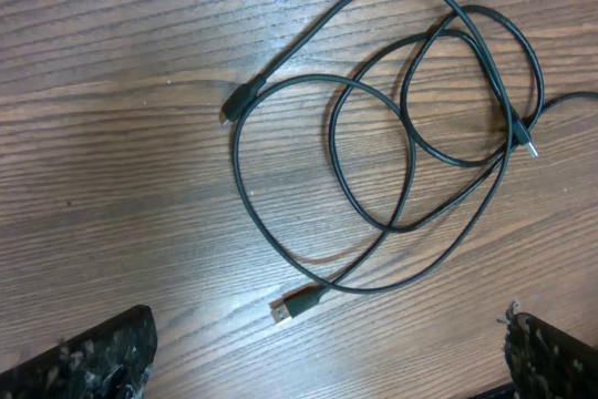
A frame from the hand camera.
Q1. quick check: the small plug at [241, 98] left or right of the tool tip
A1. Left.

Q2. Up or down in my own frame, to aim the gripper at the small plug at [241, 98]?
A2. Up.

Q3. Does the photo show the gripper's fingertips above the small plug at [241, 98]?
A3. No.

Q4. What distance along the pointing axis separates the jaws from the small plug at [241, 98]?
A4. 16.4 cm.

